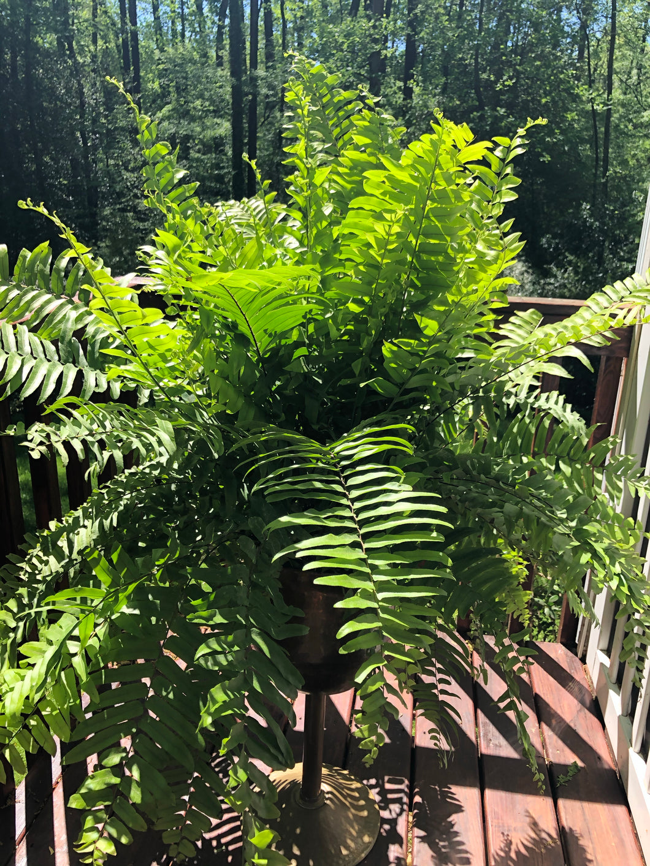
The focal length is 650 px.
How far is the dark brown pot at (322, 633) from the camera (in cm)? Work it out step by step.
Edges: (291, 568), (337, 693)
Real size ≈ 15.8 cm
Apparent size = sqrt((337 - 291)^2 + (693 - 568)^2) = 133 px
Depth = focal length * real size / apparent size = 650 * 15.8 / 133 = 77.2 cm
